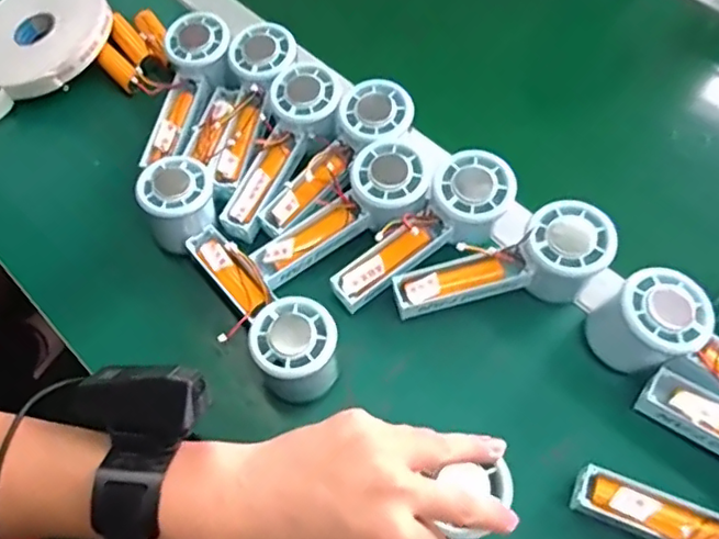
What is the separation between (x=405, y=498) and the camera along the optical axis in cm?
30.5

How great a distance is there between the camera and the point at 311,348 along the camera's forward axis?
40.4cm

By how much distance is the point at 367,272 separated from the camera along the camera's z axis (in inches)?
17.95

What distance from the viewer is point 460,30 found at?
931 mm

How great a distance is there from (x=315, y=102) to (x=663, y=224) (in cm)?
76.7

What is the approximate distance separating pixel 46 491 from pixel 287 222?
0.833 feet

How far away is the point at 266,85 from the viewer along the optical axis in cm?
51.4

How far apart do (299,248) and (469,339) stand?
14.3 cm

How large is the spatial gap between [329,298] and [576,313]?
185mm

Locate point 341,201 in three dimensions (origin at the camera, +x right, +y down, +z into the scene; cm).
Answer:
(-1.5, -5.2, 47.6)

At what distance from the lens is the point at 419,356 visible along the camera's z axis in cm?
46.4

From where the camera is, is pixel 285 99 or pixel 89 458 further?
pixel 285 99

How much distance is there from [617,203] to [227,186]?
78.0 centimetres

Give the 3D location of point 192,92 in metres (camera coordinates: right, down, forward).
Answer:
(-0.146, -0.154, 0.527)

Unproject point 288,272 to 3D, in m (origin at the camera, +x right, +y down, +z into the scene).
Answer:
(-0.055, 0.002, 0.469)

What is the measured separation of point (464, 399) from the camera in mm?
445

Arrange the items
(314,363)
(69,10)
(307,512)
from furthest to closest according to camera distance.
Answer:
(69,10) → (314,363) → (307,512)

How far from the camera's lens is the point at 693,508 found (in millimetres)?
392

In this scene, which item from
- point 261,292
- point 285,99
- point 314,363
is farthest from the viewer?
point 285,99

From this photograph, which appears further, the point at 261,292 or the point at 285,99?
the point at 285,99

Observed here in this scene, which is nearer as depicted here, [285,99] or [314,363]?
[314,363]

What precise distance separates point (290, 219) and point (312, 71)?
123 mm

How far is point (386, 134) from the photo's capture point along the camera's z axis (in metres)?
0.480
